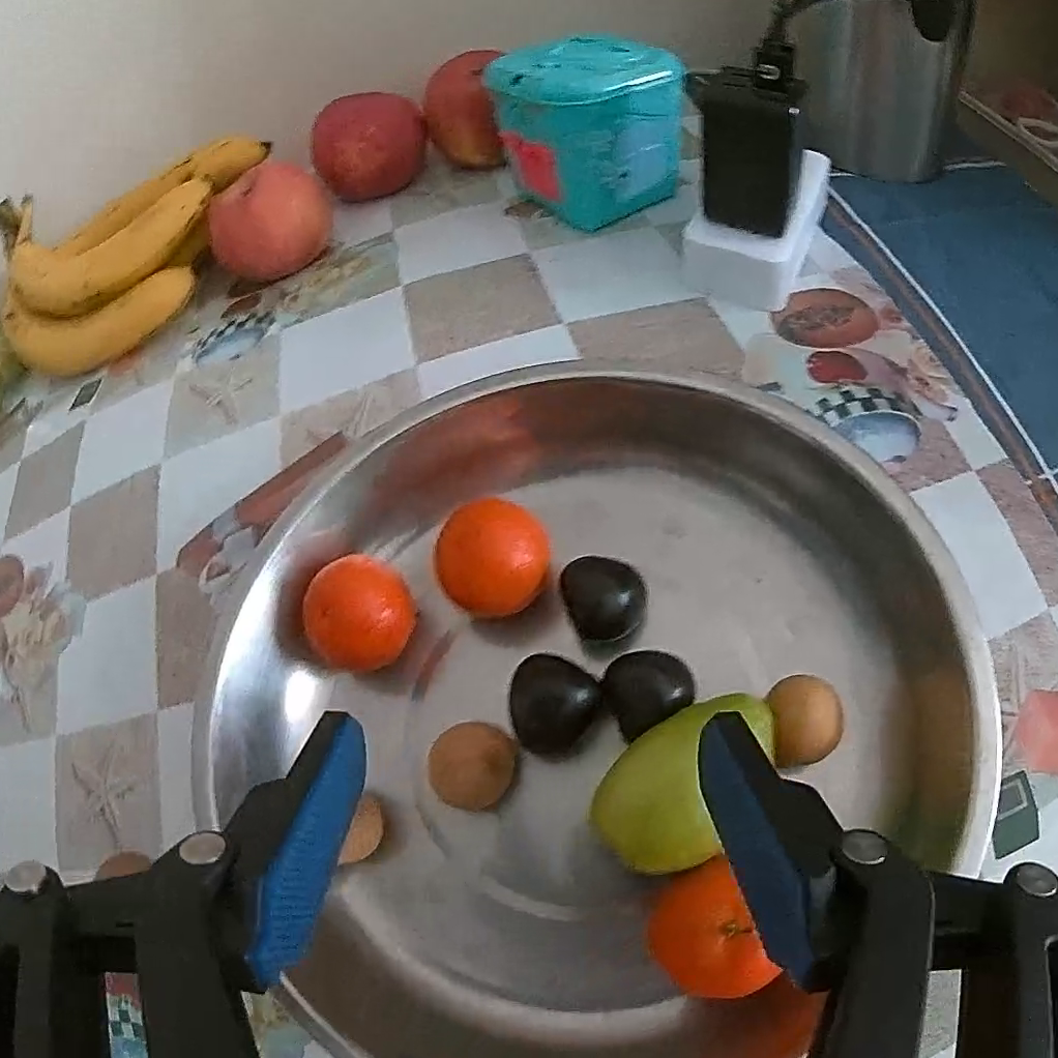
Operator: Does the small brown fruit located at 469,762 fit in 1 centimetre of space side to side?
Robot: No
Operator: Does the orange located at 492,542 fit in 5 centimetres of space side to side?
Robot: Yes
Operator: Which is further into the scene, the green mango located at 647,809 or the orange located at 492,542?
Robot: The orange
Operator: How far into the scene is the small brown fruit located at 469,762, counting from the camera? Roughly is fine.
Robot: 17 centimetres
